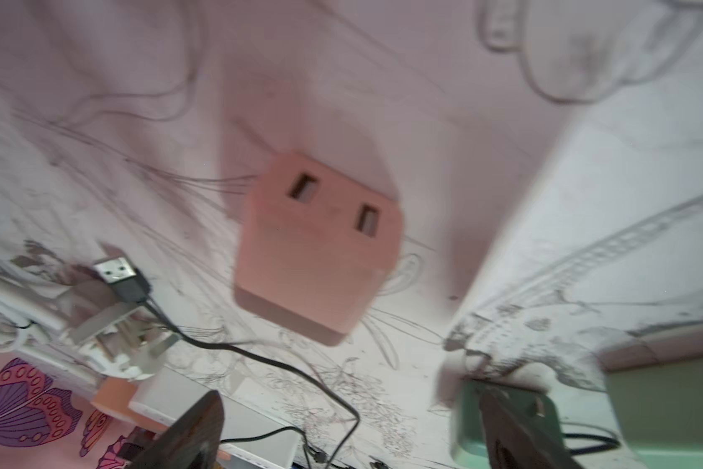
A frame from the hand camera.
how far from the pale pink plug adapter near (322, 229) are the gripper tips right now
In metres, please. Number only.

0.061

